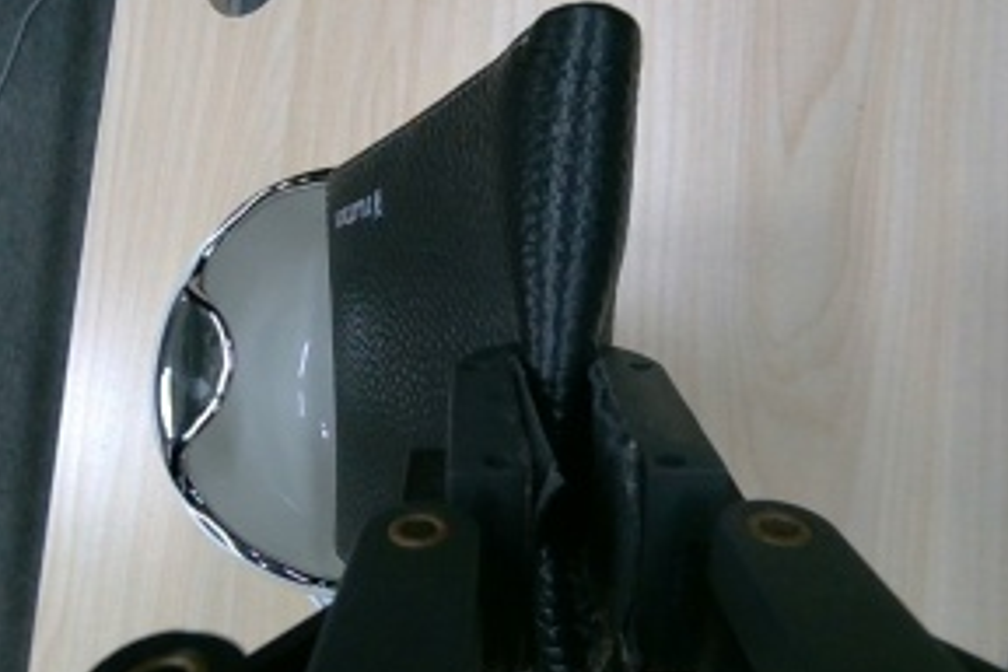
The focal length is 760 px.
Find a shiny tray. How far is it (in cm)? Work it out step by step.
Position in the image: (257, 407)
Edge pixels: (238, 207), (251, 560)
Apparent size = √((251 - 238)² + (560 - 207)²) = 353 px
Real size ≈ 10.4 cm
Depth = focal length · real size / apparent size = 760 · 10.4 / 353 = 22.4 cm
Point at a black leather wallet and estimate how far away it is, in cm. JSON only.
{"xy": [502, 264], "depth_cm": 11.8}
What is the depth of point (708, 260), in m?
0.287
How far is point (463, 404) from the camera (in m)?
0.093
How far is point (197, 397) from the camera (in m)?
0.212
